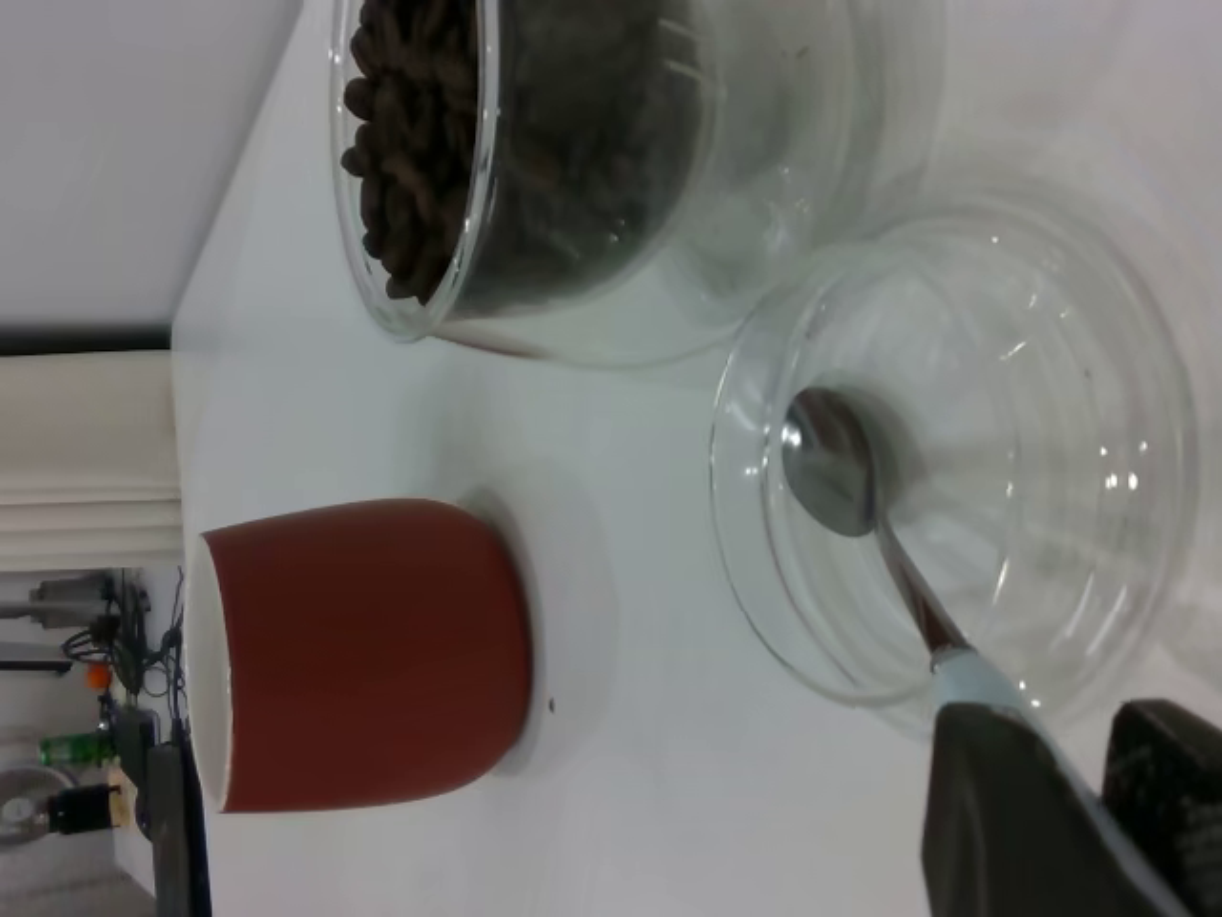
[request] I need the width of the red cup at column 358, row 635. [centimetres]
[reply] About 11.0 cm across.
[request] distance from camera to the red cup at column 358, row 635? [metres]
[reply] Roughly 0.317 m from the viewpoint.
